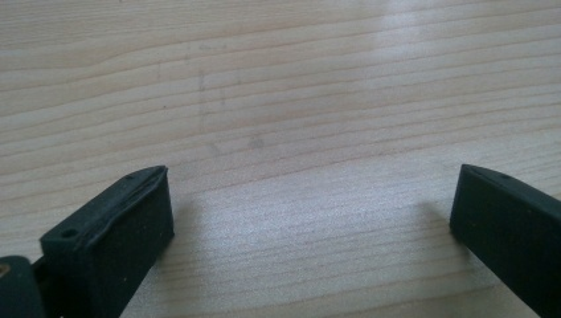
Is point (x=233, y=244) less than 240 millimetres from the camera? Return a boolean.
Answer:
true
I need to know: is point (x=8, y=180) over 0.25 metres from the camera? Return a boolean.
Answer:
false
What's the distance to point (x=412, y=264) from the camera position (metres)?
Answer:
0.096 metres
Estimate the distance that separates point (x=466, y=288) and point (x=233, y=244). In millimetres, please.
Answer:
78 millimetres
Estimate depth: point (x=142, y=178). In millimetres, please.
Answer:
75 millimetres
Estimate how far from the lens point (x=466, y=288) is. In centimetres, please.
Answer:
9.3 centimetres
